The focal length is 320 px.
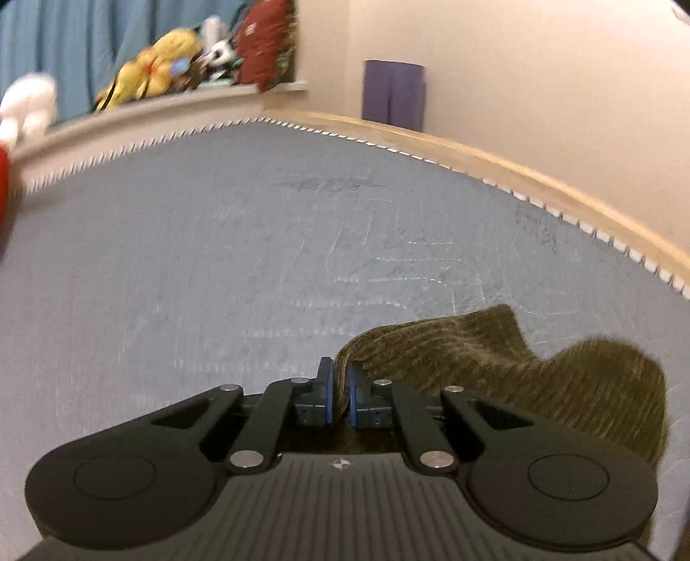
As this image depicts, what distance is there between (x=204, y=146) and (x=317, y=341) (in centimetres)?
68.6

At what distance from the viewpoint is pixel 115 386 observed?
7.09 inches

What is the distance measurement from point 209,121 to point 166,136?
0.15 m

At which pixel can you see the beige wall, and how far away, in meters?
(538, 86), 0.637 meters

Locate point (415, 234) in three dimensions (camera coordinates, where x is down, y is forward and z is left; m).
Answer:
(-0.065, 0.364, -0.086)

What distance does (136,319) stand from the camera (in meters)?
0.23

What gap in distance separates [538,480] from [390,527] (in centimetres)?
3.0

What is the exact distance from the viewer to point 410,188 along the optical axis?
1.590ft

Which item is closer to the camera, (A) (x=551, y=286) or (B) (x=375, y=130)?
(A) (x=551, y=286)

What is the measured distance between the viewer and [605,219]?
15.28 inches

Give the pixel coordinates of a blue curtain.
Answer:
(86,47)

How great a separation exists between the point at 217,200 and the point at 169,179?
6.87 inches

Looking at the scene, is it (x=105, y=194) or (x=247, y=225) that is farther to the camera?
(x=105, y=194)

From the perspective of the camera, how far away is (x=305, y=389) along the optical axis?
97 millimetres

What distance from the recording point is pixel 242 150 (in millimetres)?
647

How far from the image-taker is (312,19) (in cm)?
88.8

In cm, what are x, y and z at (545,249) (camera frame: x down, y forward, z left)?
(-5.3, 35.7, -26.4)

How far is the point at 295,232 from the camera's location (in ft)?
1.17

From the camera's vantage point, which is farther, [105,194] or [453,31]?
[453,31]
